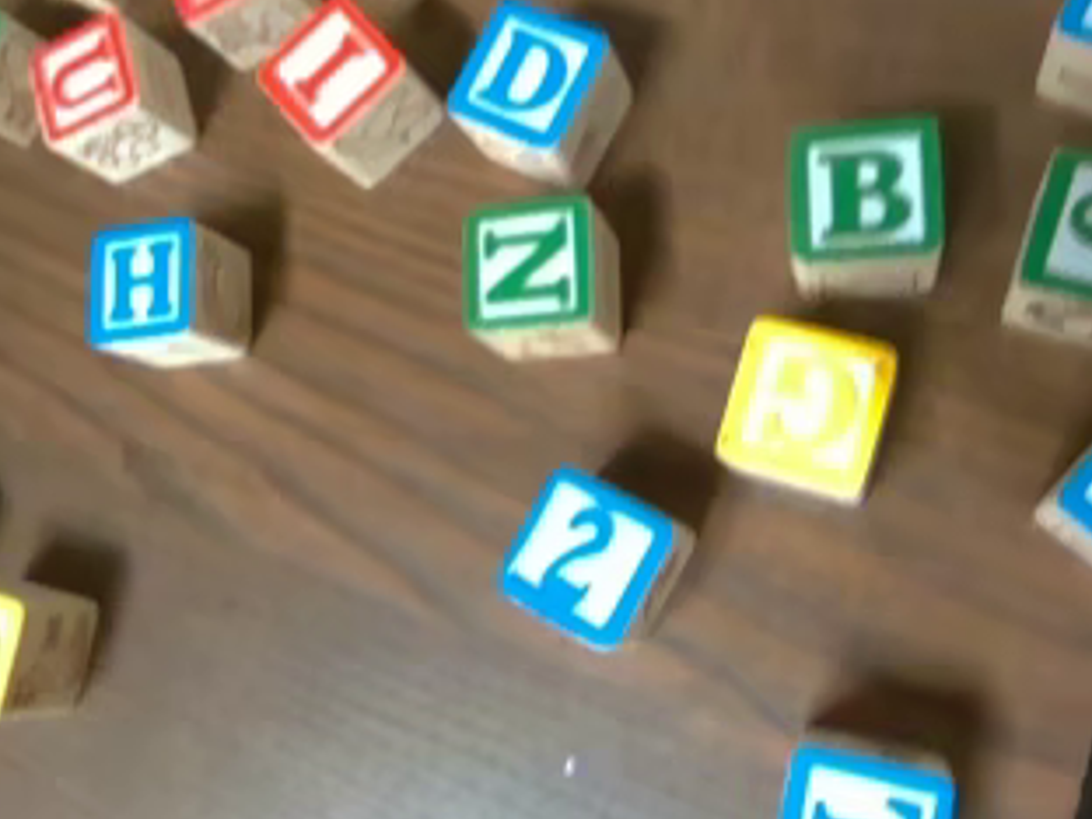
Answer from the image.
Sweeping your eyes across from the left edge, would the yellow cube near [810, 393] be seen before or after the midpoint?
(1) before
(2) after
2
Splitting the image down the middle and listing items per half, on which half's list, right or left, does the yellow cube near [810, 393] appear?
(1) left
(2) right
2
